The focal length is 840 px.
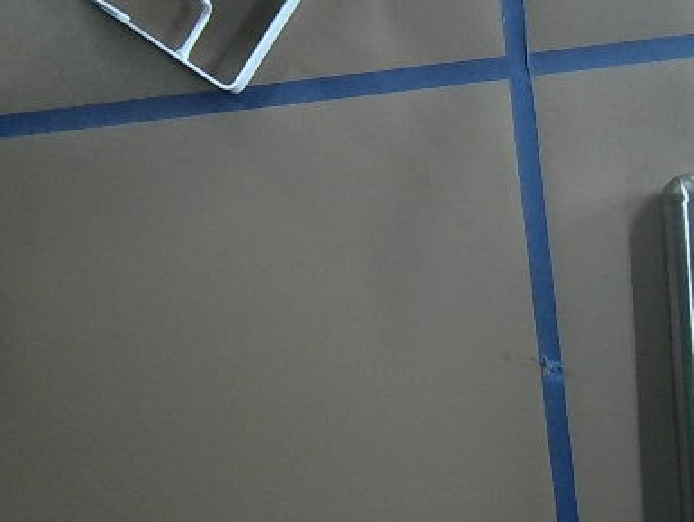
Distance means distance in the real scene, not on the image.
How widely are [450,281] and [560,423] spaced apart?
8.0cm

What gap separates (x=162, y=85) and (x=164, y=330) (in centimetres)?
10.5

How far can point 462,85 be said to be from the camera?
1.176 ft

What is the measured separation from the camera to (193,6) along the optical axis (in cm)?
36.4

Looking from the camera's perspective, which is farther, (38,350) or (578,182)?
(38,350)

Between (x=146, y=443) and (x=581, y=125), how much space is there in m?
0.236

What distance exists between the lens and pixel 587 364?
36.1 centimetres

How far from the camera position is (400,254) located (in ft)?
1.198

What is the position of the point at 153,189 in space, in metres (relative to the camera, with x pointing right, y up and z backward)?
(-0.083, 0.030, -0.372)

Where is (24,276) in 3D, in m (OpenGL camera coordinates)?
(-0.139, -0.007, -0.378)

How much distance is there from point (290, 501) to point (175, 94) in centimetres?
18.4

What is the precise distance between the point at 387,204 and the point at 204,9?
0.362ft

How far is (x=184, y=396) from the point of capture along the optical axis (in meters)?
0.376

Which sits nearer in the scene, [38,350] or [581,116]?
[581,116]

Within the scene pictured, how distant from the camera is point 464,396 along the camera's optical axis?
0.367 meters

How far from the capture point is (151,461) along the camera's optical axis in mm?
379

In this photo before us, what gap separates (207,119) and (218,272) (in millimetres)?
66

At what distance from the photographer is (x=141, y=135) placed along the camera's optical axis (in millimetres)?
371

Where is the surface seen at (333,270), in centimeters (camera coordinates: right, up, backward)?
(-0.6, -0.4, -36.8)

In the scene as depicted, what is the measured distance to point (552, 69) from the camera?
355mm
